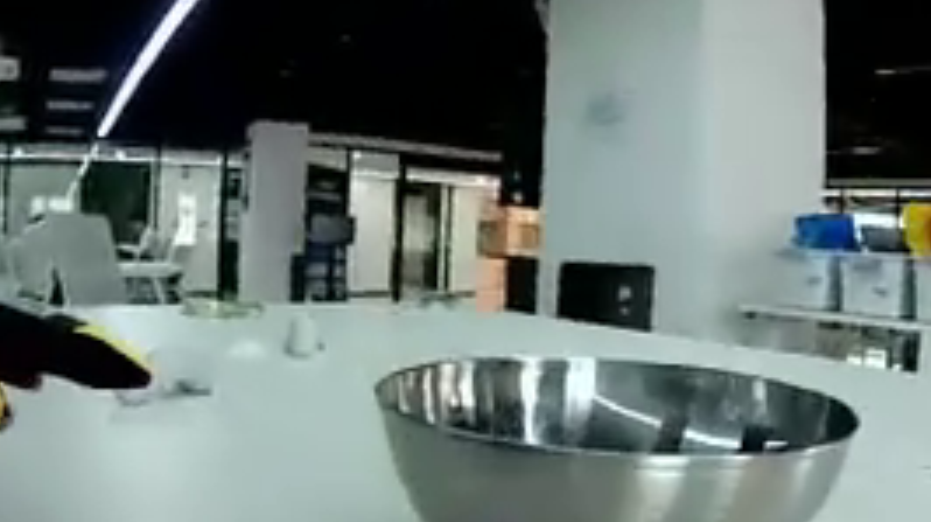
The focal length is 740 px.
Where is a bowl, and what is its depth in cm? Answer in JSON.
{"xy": [614, 474], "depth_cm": 21.4}
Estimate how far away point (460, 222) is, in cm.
586.2
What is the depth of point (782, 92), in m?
3.351
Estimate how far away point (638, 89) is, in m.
3.280
